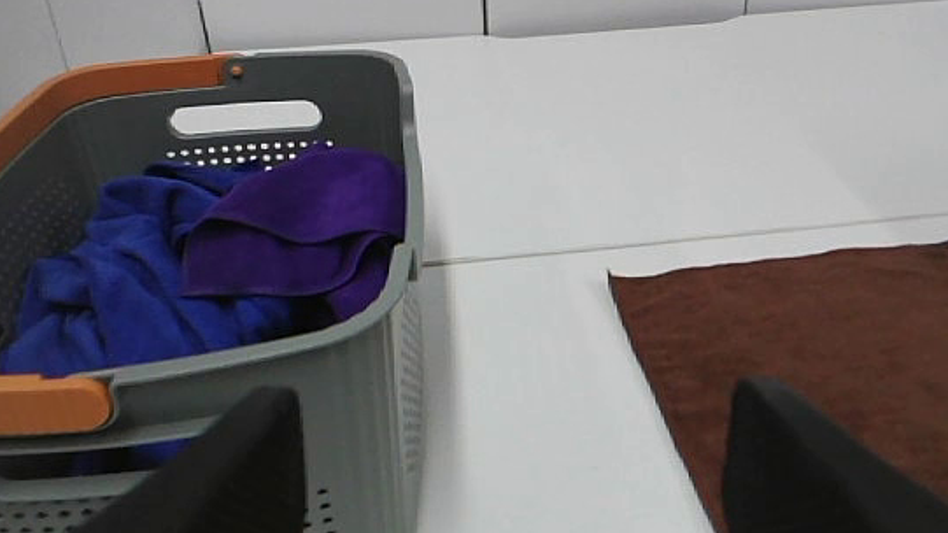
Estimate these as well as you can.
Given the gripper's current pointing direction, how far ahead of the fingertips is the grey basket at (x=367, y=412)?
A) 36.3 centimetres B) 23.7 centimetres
B
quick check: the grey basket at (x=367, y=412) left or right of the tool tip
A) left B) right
A
